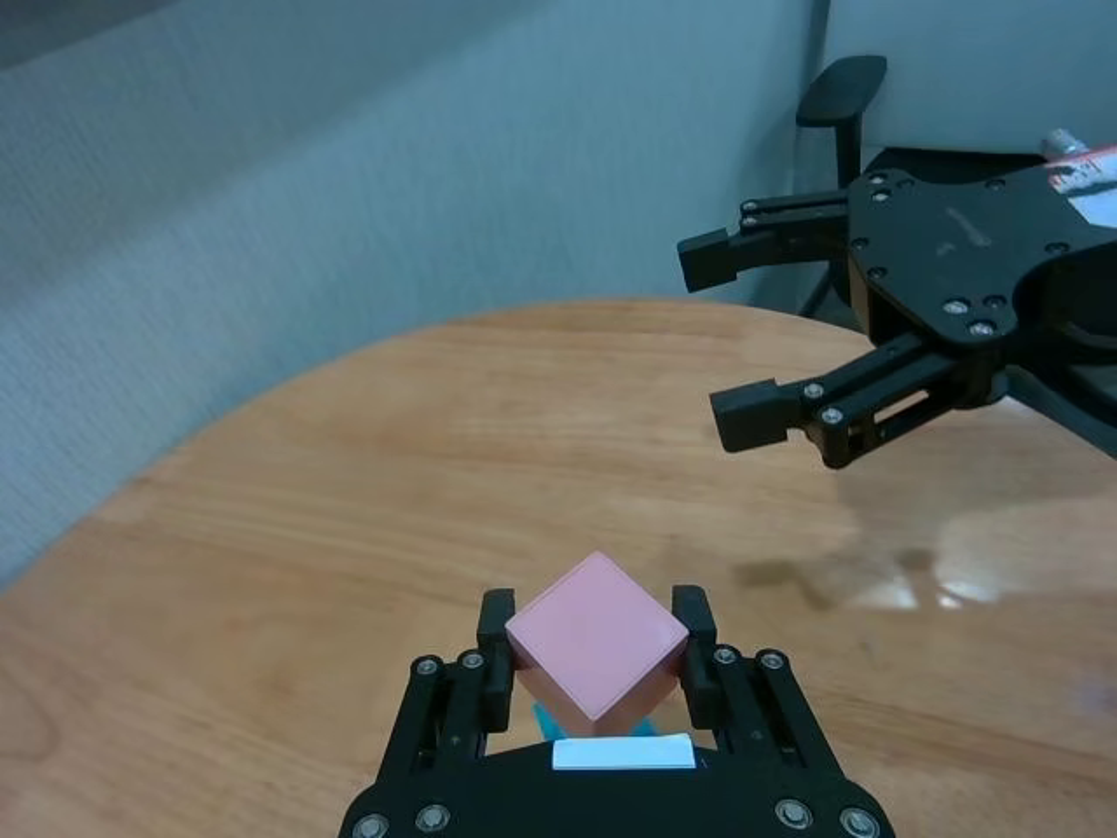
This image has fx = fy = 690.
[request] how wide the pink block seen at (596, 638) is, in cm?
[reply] 3.7 cm.
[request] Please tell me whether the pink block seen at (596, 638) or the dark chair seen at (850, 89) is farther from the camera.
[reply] The dark chair.
